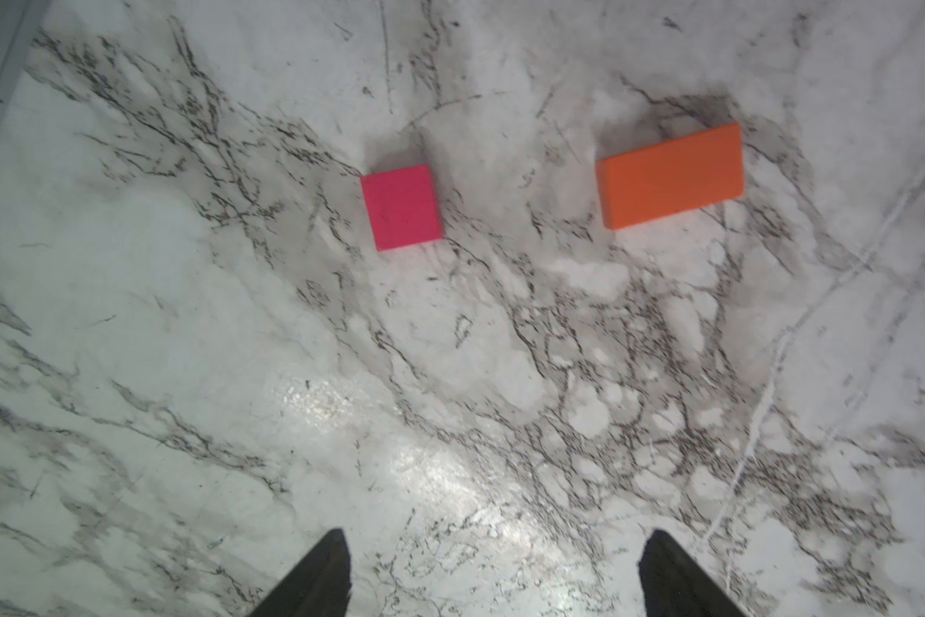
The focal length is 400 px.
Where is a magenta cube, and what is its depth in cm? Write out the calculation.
Location: (399, 192)
Edges: (368, 214), (435, 200)
Apparent size = sqrt((435 - 368)**2 + (214 - 200)**2) = 68 px
True size ~ 3.0 cm
Depth = focal length * true size / apparent size = 400 * 3.0 / 68 = 17.6 cm
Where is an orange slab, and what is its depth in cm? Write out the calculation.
Location: (680, 174)
Edges: (600, 196), (741, 159)
Apparent size = sqrt((741 - 600)**2 + (196 - 159)**2) = 146 px
True size ~ 6.2 cm
Depth = focal length * true size / apparent size = 400 * 6.2 / 146 = 17.0 cm
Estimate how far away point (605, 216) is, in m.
0.188
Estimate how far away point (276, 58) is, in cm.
17.1
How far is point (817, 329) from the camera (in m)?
0.215
